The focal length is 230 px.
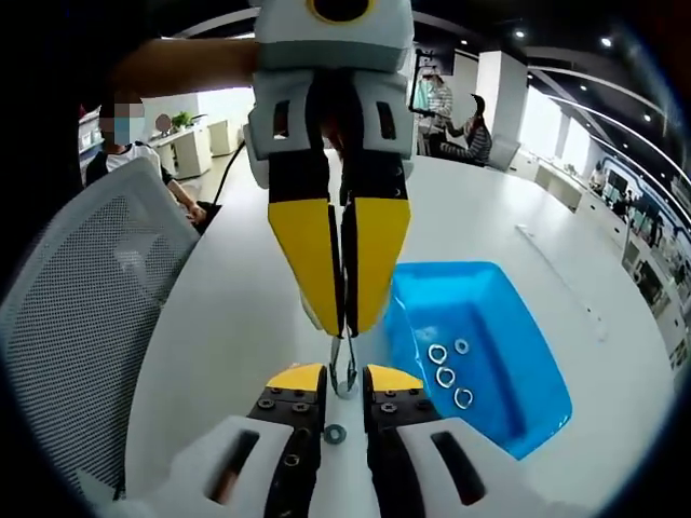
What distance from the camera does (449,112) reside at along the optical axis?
5.209ft

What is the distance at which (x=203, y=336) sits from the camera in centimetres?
17.2

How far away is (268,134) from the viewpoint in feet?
0.26

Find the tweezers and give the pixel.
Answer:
(351, 371)

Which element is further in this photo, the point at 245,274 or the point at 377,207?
the point at 245,274

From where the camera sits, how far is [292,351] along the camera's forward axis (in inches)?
6.83

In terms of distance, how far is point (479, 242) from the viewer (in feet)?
1.03

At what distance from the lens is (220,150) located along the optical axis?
3.22m

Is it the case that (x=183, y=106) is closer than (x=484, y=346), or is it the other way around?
(x=484, y=346)

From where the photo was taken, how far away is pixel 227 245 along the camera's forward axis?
10.75 inches

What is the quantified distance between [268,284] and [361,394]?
14.3 centimetres

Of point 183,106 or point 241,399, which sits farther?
point 183,106

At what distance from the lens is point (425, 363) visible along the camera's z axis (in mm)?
168

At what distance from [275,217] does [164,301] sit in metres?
0.26

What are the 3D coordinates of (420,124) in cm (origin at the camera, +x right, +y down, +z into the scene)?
(67.6, -128.9, 174.5)

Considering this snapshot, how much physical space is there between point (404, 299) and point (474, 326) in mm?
80

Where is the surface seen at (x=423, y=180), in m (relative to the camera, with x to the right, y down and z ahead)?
(0.182, -0.198, 0.496)

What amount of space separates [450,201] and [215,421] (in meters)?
0.50
